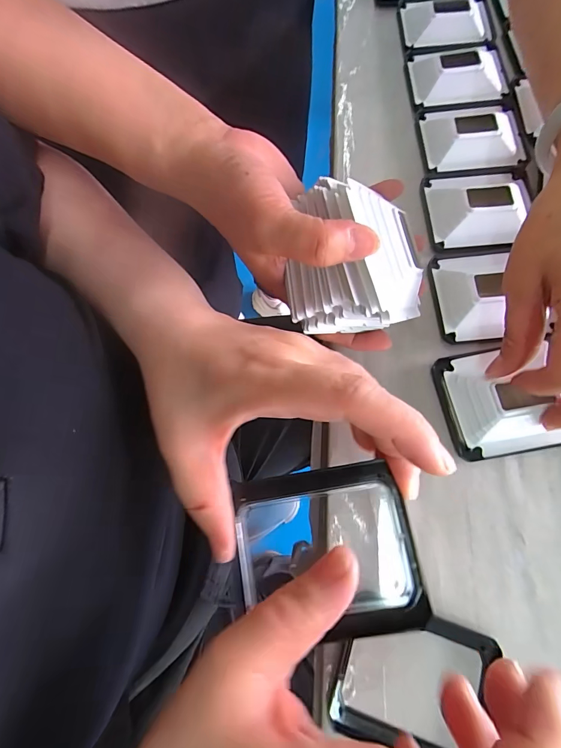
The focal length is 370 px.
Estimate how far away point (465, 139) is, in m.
0.294
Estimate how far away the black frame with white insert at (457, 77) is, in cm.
31.9
